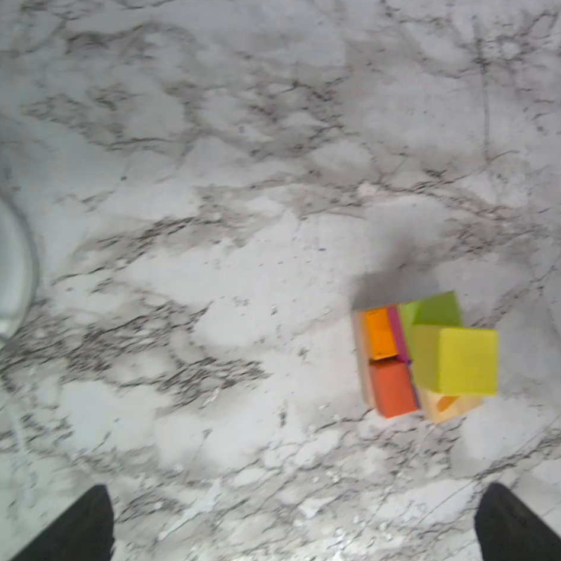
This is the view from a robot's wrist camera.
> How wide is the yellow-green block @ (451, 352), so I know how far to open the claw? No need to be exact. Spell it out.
Four centimetres
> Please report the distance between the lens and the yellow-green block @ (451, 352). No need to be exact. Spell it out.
Nineteen centimetres
